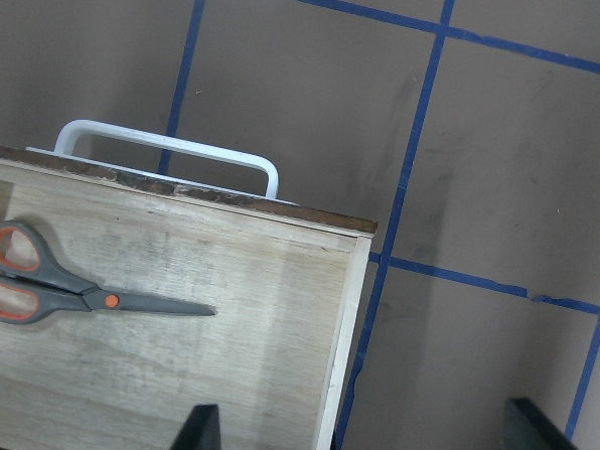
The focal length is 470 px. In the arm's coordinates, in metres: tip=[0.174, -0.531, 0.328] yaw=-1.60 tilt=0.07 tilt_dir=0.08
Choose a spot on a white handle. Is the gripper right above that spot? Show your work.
White handle: pixel (79, 128)
Spot straight below the gripper: (344, 315)
Offset right in the picture ~ -0.198 m
Offset up in the picture ~ 0.143 m
Picture right, in the arm's axes = (cos(yaw), sin(yaw)) = (cos(-1.60), sin(-1.60)) = (-0.029, -1.000)
Picture up, in the arm's axes = (-sin(yaw), cos(yaw)) = (1.000, -0.029)
Move = offset right * picture right + offset up * picture up = -0.198 * (-0.029, -1.000) + 0.143 * (1.000, -0.029) = (0.149, 0.194) m
New position = tip + move = (0.174, -0.531) + (0.149, 0.194) = (0.323, -0.337) m
Distance to move = sqrt(0.149**2 + 0.194**2) = 0.245 m
Lined up (within 0.02 m)? 0.245 >= 0.02, so no
